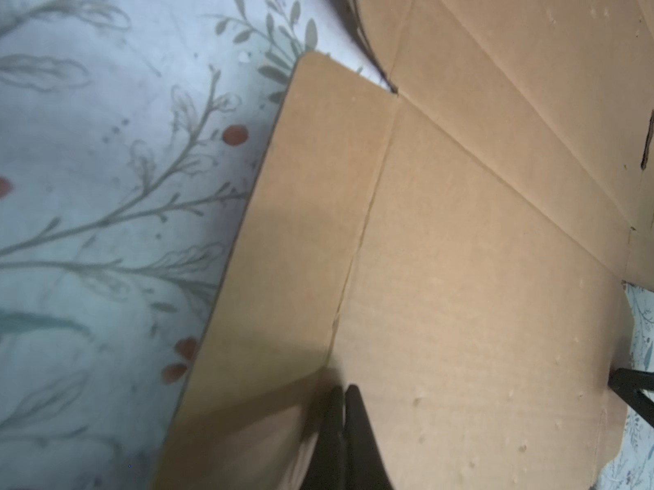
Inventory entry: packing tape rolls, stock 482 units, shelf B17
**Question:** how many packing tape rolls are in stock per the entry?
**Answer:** 482 units

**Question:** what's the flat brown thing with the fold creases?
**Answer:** It's a piece of cardboard, apparently an opened-out box.

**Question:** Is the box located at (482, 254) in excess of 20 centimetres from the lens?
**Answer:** No

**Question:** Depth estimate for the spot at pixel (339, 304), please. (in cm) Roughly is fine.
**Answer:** About 10 centimetres

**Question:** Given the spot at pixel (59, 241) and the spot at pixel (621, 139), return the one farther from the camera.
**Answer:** The spot at pixel (621, 139)

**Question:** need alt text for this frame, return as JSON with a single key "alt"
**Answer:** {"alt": "Close-up of unfolded brown cardboard on a pale fabric with a leaf and berry print, with dark gripper tips at the edges"}

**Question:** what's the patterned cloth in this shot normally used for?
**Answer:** covering a surface, like a table

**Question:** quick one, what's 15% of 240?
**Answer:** 36

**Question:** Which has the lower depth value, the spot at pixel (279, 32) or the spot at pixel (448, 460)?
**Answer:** The spot at pixel (279, 32)

